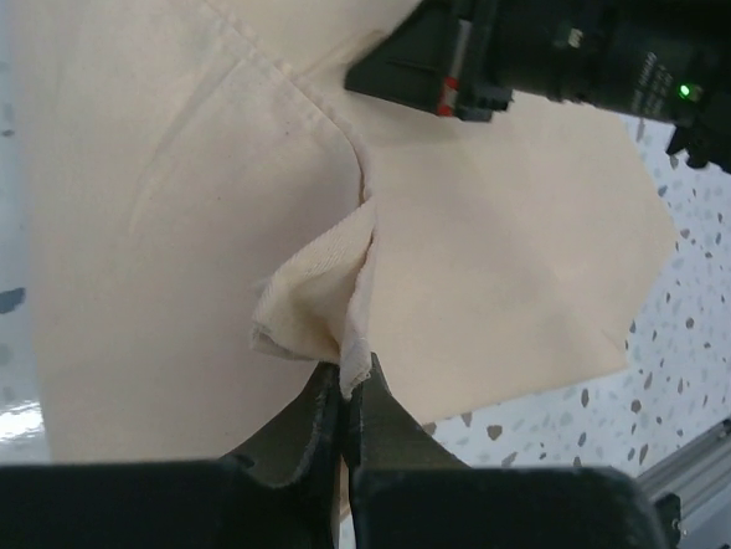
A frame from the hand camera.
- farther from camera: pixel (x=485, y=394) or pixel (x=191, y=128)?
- Pixel (x=485, y=394).
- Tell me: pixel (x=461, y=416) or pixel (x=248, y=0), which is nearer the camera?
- Pixel (x=248, y=0).
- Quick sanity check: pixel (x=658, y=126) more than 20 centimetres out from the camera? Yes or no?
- Yes.
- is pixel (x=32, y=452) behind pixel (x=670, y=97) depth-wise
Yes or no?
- Yes.
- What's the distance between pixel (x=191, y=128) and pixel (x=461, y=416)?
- ~30.7 centimetres.
